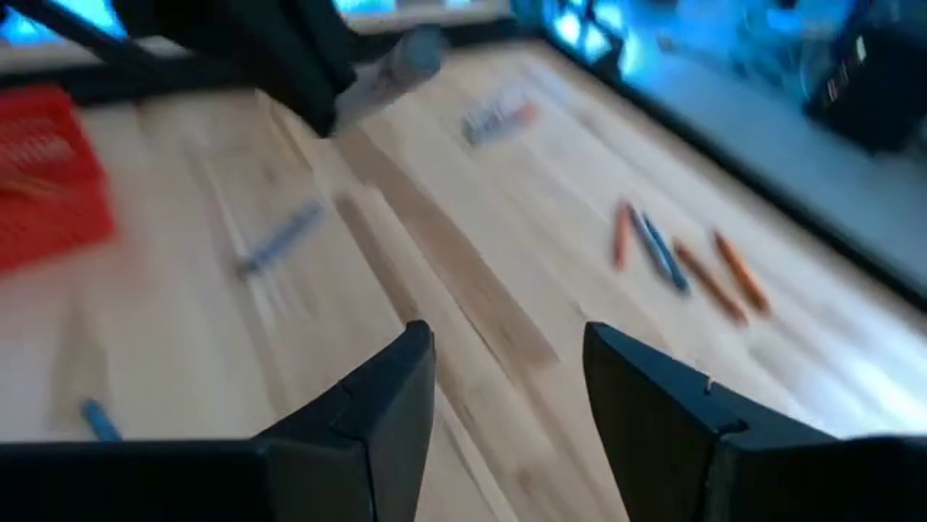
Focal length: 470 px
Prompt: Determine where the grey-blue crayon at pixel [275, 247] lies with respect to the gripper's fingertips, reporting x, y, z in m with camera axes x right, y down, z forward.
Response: (-0.171, -0.029, 0.270)

